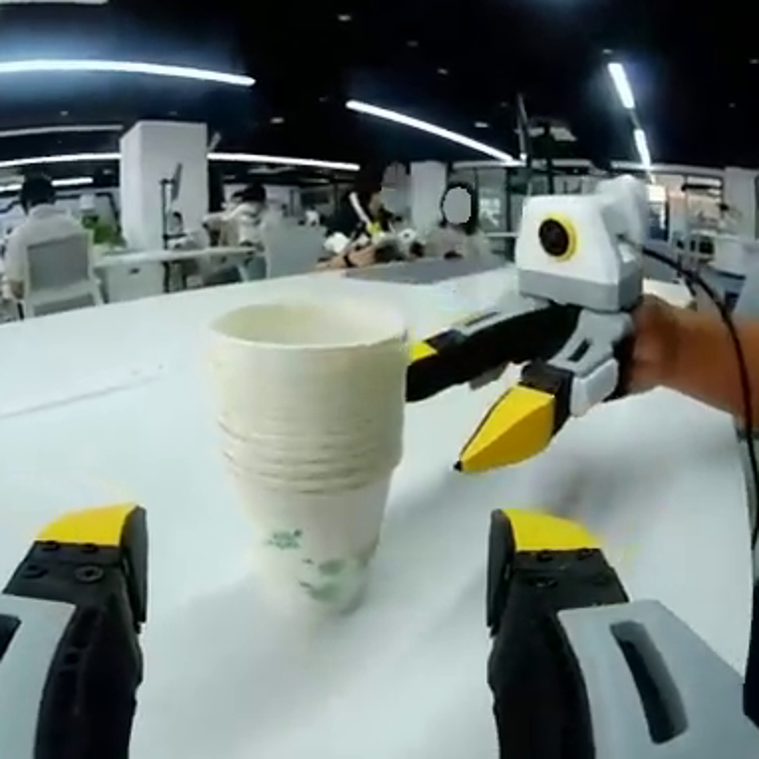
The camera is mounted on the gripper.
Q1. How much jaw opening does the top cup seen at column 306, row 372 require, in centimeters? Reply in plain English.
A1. Width-wise, the top cup seen at column 306, row 372 comes in at 5.8 centimeters.

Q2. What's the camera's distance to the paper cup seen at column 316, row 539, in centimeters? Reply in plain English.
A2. The paper cup seen at column 316, row 539 has a depth from the camera of 14.0 centimeters.

